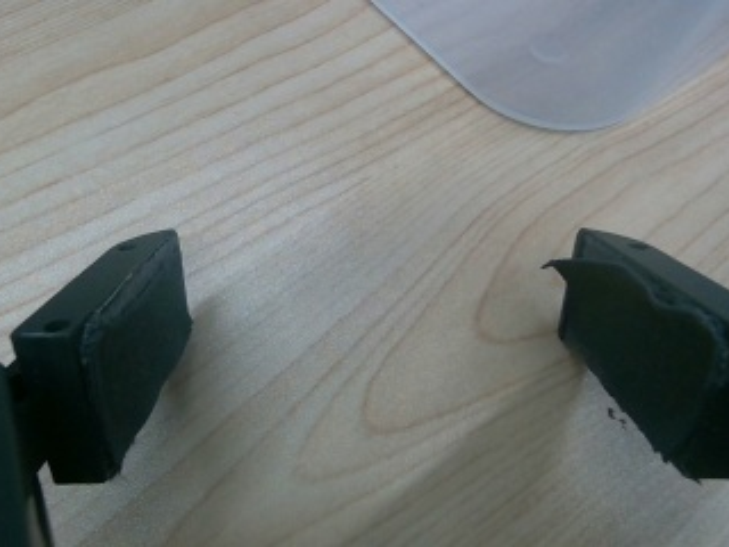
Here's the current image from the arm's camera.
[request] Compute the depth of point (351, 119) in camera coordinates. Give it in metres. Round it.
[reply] The camera is 0.13 metres from point (351, 119).
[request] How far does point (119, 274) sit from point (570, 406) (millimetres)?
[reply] roughly 88 millimetres
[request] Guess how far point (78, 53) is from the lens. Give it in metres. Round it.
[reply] Maybe 0.13 metres.
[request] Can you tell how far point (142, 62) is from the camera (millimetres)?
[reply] Depth: 130 millimetres.
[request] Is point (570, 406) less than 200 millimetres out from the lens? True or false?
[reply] true
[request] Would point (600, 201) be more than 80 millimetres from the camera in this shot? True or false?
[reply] true
